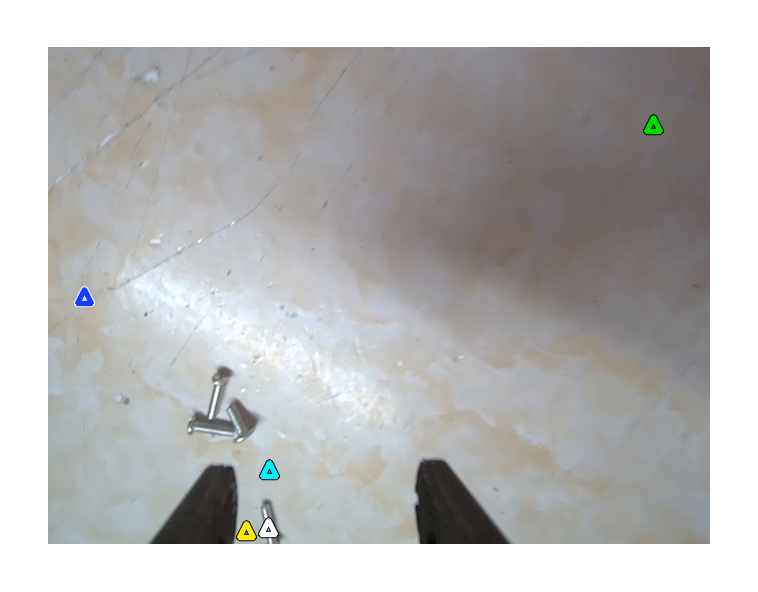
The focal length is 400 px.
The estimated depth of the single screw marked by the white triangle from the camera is 0.205 metres.
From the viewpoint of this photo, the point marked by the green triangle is 0.169 metres away.
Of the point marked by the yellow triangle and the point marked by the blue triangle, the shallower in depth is the point marked by the blue triangle.
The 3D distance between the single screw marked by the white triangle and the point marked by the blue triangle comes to 0.142 metres.
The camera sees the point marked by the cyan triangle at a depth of 0.199 metres.
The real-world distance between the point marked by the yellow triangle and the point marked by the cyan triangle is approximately 0.037 metres.
